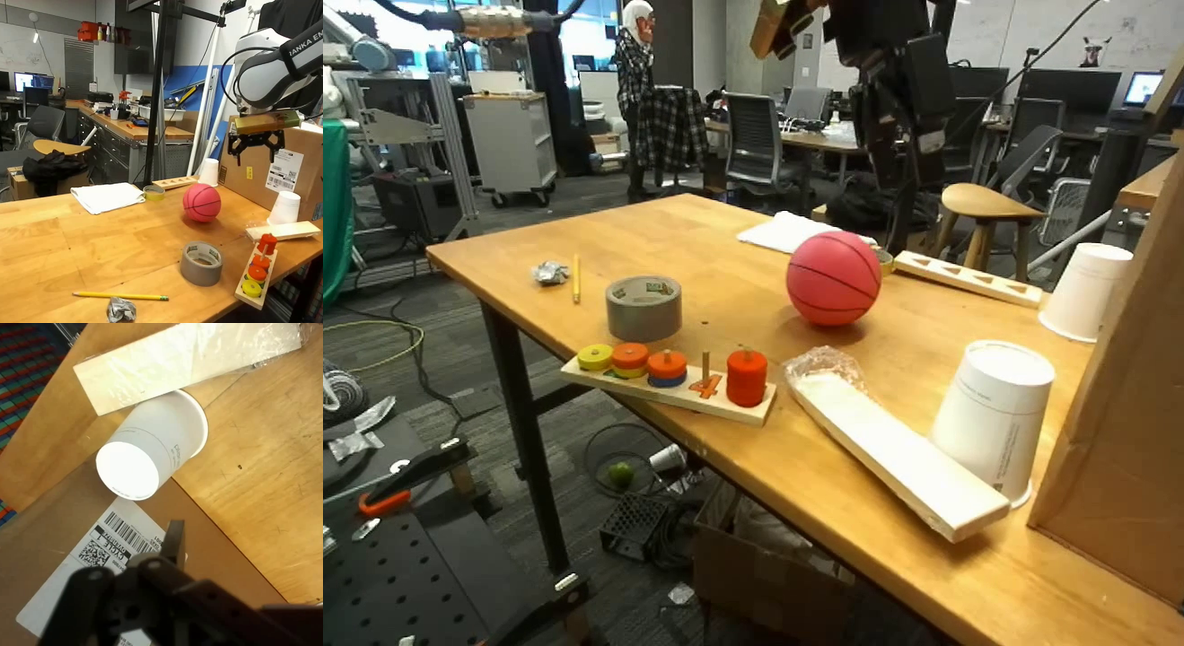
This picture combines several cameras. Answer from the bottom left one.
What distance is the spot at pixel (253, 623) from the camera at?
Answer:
7.7 cm
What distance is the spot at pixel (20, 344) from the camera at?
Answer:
115.2 cm
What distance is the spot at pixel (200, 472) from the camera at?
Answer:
40.2 cm
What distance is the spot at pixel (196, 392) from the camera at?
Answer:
34.8 cm
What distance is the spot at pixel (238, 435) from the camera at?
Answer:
35.4 cm
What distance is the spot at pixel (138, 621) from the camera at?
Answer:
11.7 cm
